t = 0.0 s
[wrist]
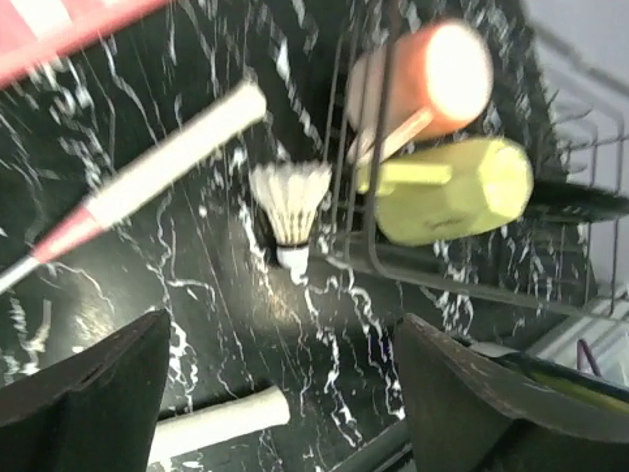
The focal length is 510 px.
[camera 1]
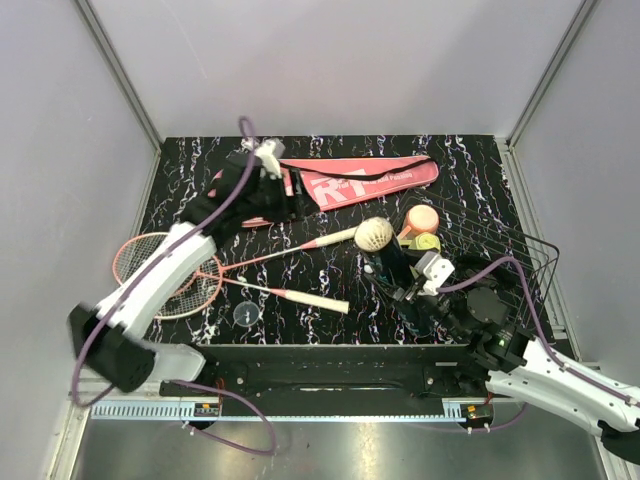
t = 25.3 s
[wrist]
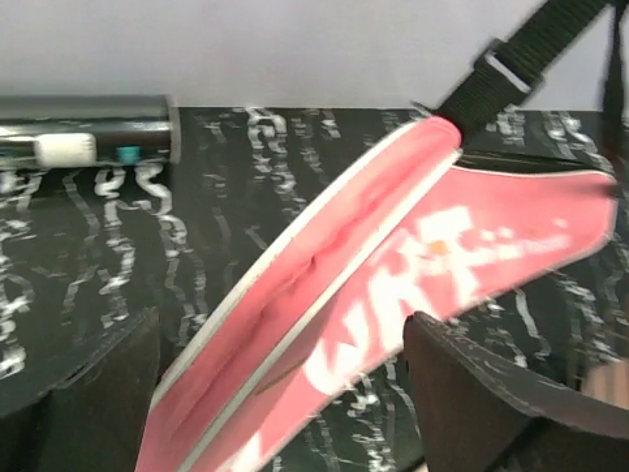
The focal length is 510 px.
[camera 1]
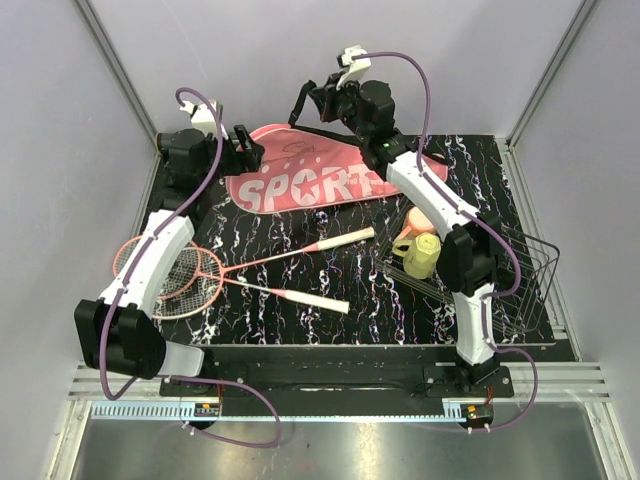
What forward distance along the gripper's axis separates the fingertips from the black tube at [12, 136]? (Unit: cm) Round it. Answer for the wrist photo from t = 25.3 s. 27
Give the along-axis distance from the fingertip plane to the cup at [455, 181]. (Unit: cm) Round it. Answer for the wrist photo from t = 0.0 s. 21
